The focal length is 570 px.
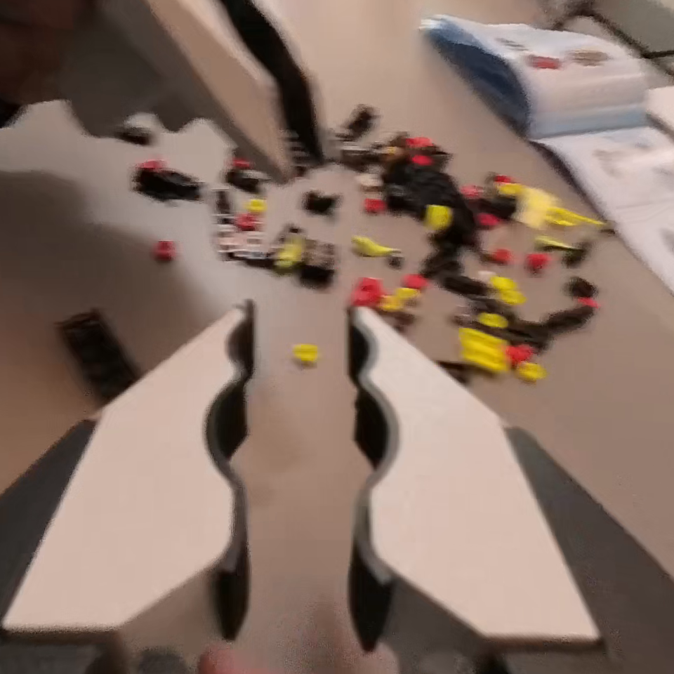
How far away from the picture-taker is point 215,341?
0.373 feet

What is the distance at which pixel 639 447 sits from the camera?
0.753ft

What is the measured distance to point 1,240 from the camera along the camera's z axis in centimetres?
22.1

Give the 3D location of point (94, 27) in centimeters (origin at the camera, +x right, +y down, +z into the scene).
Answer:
(-6.9, -8.7, 15.9)

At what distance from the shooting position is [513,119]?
370 mm

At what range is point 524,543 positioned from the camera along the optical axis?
74 mm

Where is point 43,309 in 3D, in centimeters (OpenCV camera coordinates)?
(-11.1, -1.0, 20.6)

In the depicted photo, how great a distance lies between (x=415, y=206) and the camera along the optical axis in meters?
0.29

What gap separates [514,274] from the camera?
27.8 cm

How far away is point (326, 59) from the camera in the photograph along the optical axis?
0.37 meters

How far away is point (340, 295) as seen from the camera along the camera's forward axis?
0.802ft
